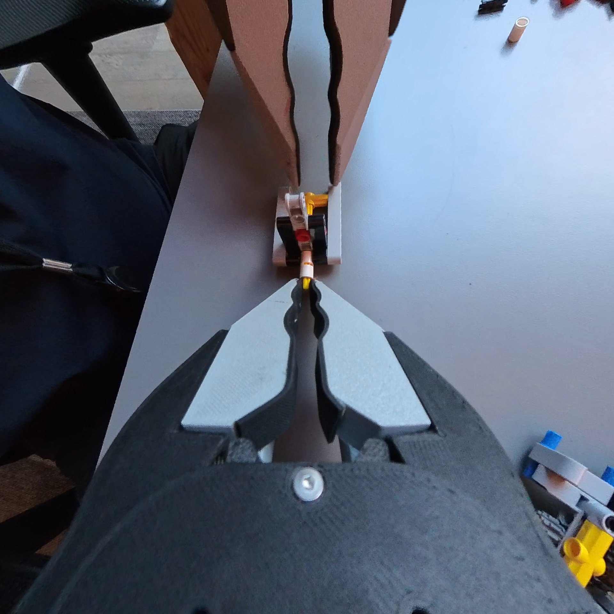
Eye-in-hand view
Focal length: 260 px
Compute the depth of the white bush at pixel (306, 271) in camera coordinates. Roughly 14.5 cm.
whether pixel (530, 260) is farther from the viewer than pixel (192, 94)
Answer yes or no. No
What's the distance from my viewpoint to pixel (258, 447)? I'd estimate 7.1 cm.
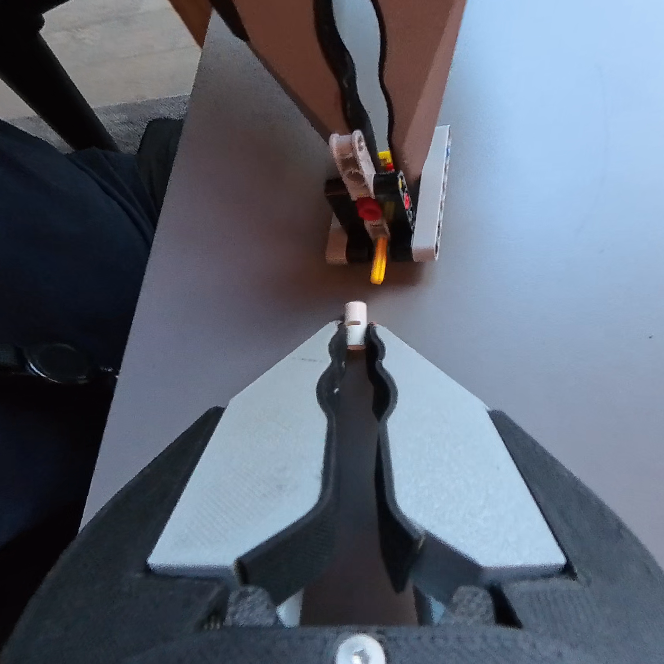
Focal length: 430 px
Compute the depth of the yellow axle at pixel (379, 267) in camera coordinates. Roughly 15.0 cm.
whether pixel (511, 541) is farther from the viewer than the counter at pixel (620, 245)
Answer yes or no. No
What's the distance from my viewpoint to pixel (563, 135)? I'd estimate 15.5 cm.
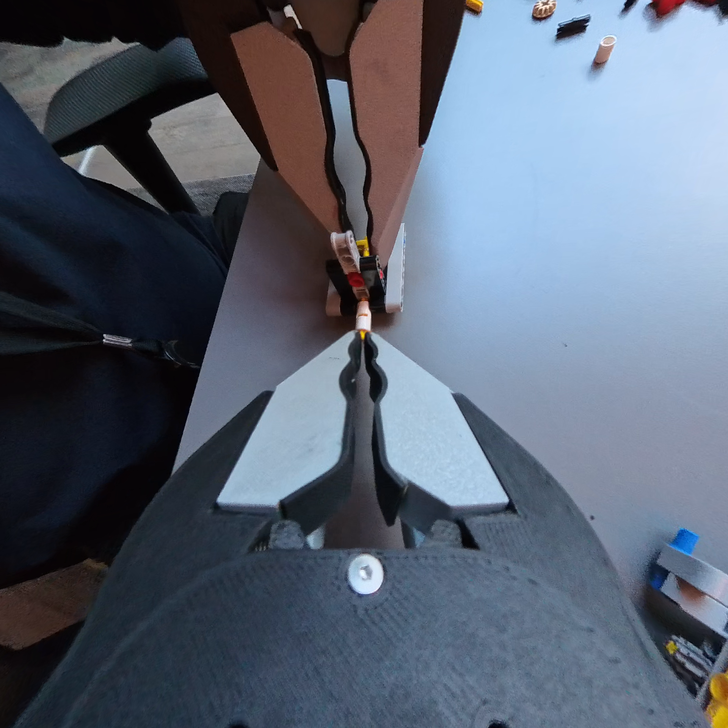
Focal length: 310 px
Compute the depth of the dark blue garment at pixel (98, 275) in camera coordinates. Roughly 20.5 cm.
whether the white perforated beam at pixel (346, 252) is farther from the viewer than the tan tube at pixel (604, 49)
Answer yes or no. No
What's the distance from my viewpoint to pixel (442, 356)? I'd estimate 15.3 cm.
